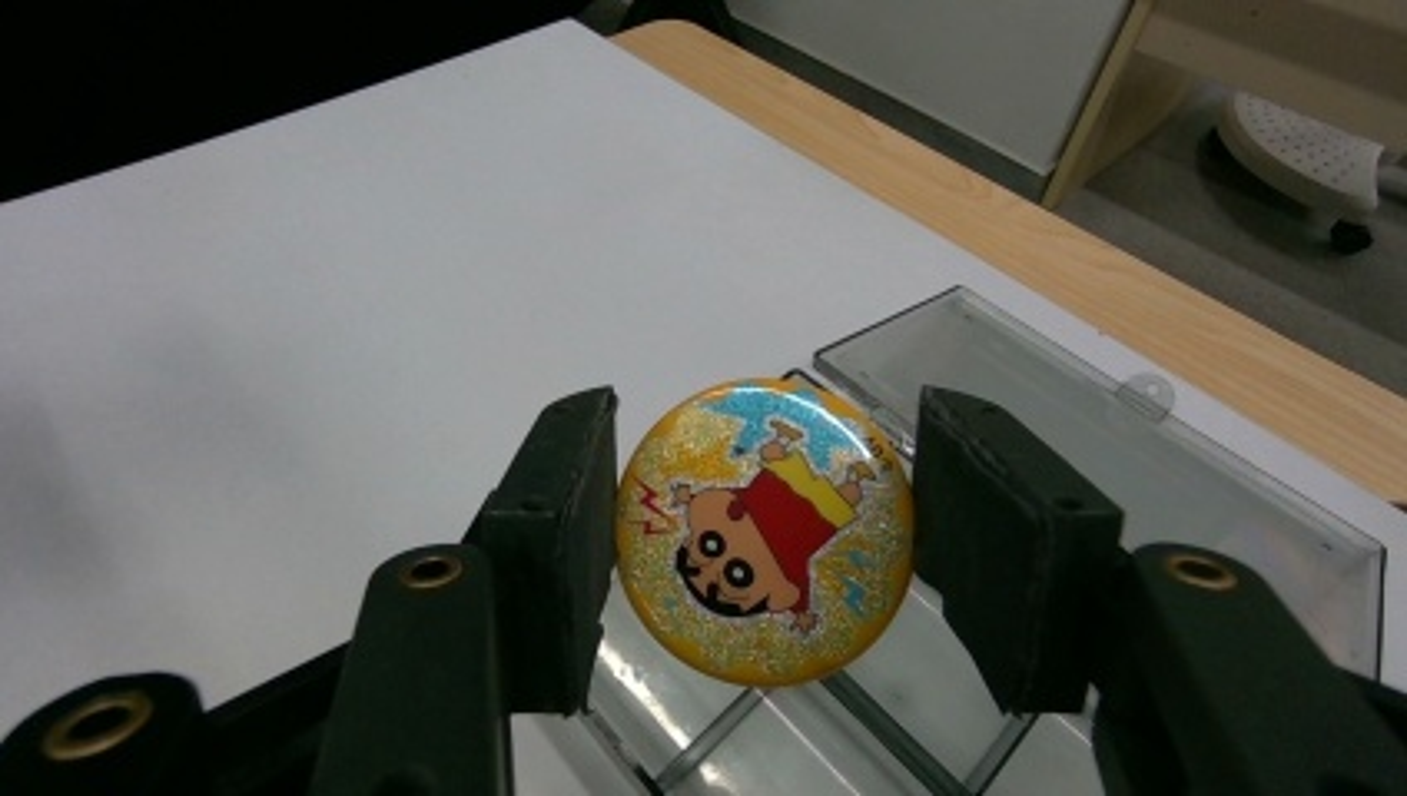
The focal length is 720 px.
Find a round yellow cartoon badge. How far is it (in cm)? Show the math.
Location: (764, 509)
Opposite edges: (764, 379), (764, 684)
Apparent span = 684 - 379 = 305 px
Actual span ≈ 3.8 cm
Depth = focal length × actual span / apparent span = 720 × 3.8 / 305 = 9.0 cm
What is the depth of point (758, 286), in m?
0.338
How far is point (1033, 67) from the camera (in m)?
1.288
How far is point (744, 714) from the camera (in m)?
0.212
